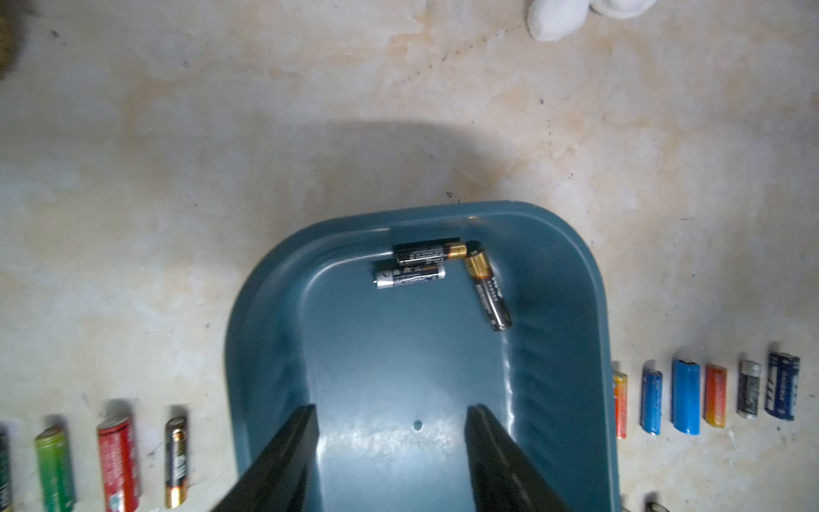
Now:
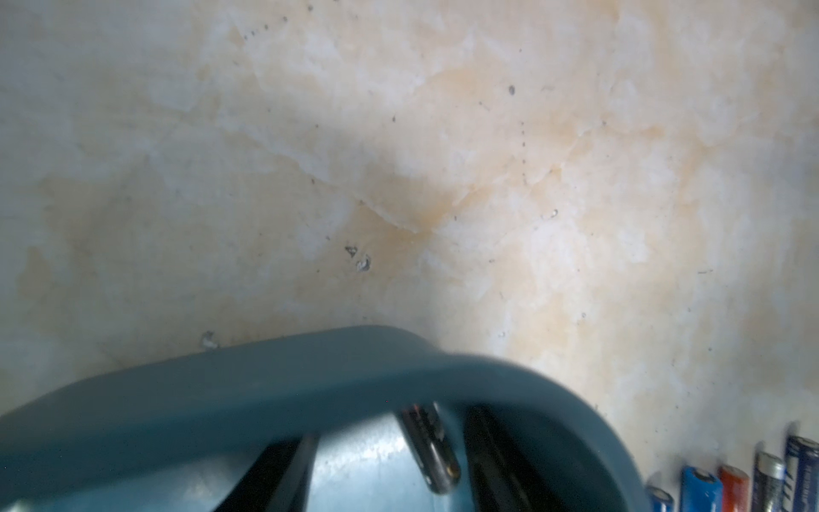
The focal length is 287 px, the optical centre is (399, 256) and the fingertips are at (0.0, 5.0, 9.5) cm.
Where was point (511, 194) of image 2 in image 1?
[542, 163]
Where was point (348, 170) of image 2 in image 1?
[448, 150]
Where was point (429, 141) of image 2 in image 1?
[492, 133]
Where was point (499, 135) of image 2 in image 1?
[534, 128]
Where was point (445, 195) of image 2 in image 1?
[501, 164]
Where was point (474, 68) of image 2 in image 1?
[518, 90]
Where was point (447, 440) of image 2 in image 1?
[506, 302]
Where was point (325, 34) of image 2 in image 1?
[437, 78]
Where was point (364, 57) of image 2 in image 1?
[457, 89]
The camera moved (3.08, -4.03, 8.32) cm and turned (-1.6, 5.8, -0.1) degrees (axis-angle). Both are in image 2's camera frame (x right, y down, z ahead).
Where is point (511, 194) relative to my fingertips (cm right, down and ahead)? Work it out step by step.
Same point in image 1: (542, 163)
Lens distortion: small, but non-square pixels can throw off triangulation
Depth ~ 11.8 cm
Right of the camera = (x - centre x) * depth / focal length = (511 - 399) * 11.8 / 287 = 4.6 cm
Down from the camera = (y - centre y) * depth / focal length = (194 - 256) * 11.8 / 287 = -2.5 cm
From the fingertips = (right, down, depth) - fingertips = (4.6, -2.5, 11.8) - (0.0, 5.0, 9.5) = (4.6, -7.5, 2.3) cm
Between the fingers? no
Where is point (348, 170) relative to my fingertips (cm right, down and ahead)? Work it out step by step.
Same point in image 1: (448, 150)
Lens distortion: small
With the camera's turn undone = (448, 150) rotated by (1.6, -5.8, 0.1) degrees = (419, 142)
Parallax in x = 419 - 348 = 71 px
Pixels from centre = 419 - 399 = 20 px
Depth = (focal length * move right - pixels from centre * move ahead) / parallax = (287 * 3.08 - 20 * 8.32) / 71 = (883.96 - 166.4) / 71 = 717.56 / 71 = 10.1 cm
Right of the camera = (x - centre x) * depth / focal length = (348 - 399) * 10.1 / 287 = -1.8 cm
Down from the camera = (y - centre y) * depth / focal length = (170 - 256) * 10.1 / 287 = -3.0 cm
From the fingertips = (right, down, depth) - fingertips = (-1.8, -3.0, 10.1) - (0.0, 5.0, 9.5) = (-1.8, -8.0, 0.6) cm
Between the fingers? no
